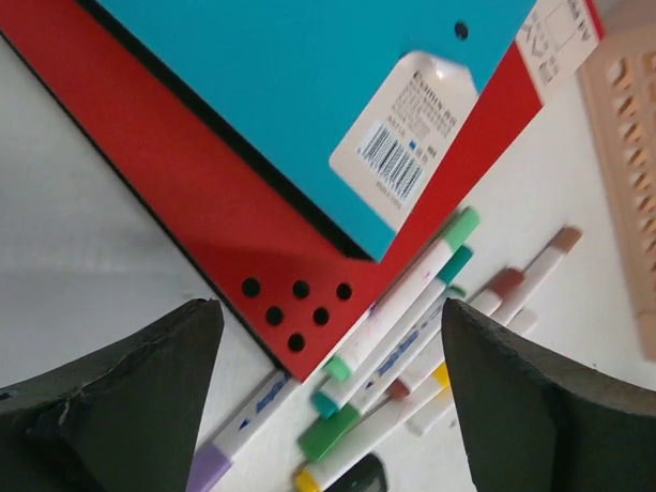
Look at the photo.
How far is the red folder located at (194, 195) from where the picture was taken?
roughly 161mm
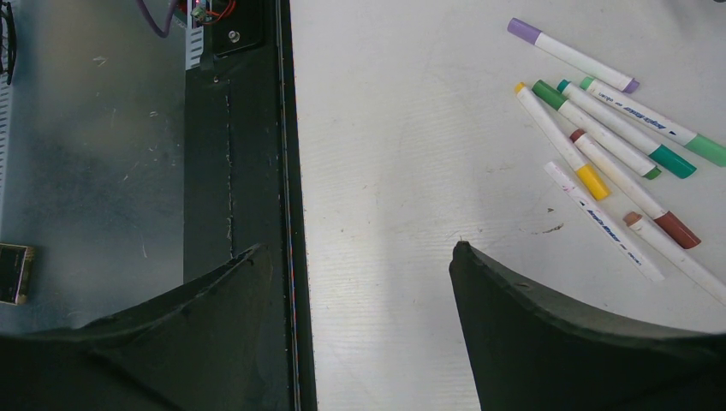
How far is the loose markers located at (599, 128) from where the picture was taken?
roughly 304mm
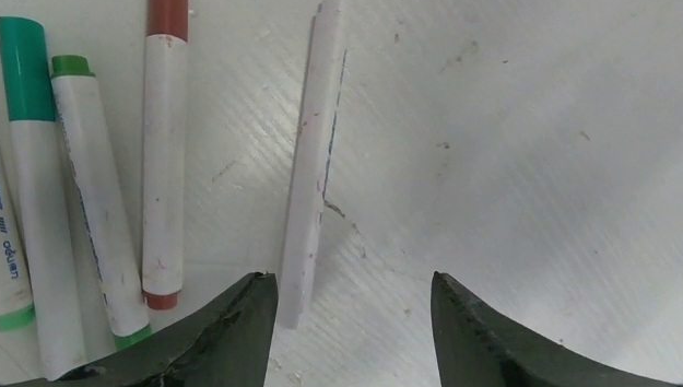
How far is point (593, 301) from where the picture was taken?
roughly 231mm
